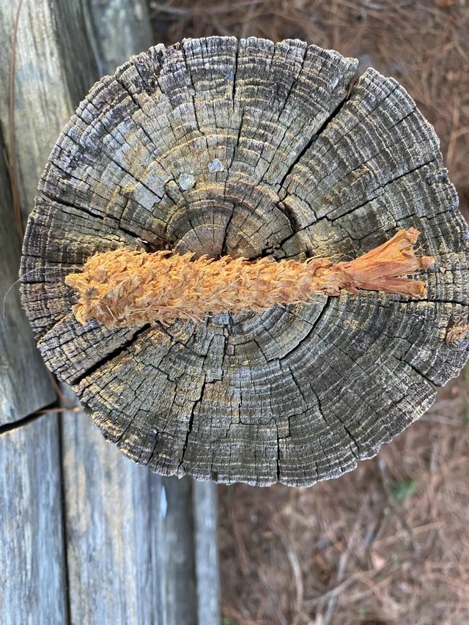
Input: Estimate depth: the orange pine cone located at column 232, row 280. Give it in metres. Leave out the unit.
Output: 0.205
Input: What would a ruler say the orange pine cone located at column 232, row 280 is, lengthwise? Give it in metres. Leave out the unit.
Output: 0.115
